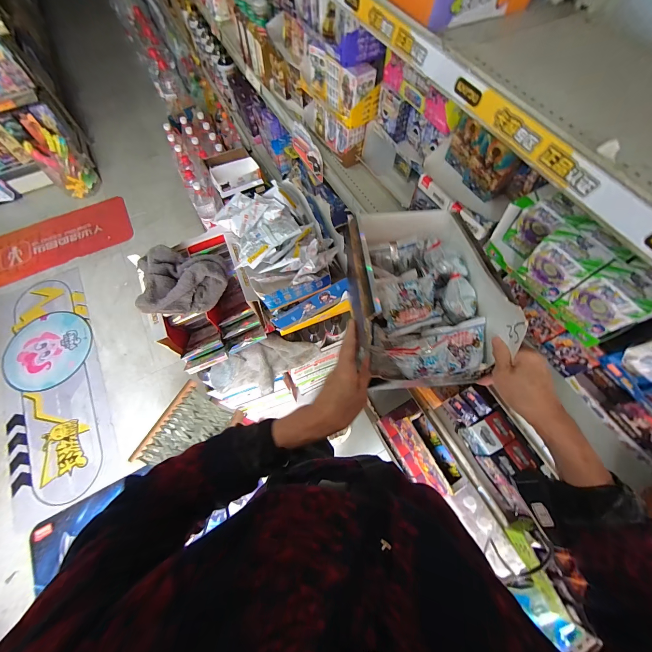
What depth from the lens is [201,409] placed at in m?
1.062

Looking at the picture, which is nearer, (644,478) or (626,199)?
(626,199)

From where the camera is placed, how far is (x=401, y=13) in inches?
16.30

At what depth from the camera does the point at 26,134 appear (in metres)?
1.752

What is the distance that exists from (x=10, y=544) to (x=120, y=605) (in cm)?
158.6

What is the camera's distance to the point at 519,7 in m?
0.431

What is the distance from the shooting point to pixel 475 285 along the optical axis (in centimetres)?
43.9

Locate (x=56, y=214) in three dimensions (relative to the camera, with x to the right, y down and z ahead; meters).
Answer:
(-1.800, -0.747, 1.962)

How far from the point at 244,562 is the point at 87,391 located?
5.328 ft

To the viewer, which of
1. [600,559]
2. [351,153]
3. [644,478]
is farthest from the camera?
[351,153]

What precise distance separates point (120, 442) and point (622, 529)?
5.249 ft

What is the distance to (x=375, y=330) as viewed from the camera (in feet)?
1.376

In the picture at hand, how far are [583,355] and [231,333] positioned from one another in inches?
28.00

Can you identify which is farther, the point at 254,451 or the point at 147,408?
the point at 147,408

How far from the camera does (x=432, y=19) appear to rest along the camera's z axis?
40.1 cm

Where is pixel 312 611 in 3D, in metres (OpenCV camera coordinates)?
(-0.009, 0.177, 0.182)

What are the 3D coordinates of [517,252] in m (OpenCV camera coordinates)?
(0.376, -0.145, 0.576)

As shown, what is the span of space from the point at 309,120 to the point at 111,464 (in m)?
1.541

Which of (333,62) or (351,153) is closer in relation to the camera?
(333,62)

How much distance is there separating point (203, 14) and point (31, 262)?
1668 millimetres

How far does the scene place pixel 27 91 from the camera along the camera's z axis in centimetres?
168.9

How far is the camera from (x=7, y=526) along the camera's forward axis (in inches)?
45.21

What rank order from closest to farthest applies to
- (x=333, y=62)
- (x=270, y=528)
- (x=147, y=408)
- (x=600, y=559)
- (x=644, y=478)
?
(x=270, y=528), (x=600, y=559), (x=644, y=478), (x=333, y=62), (x=147, y=408)
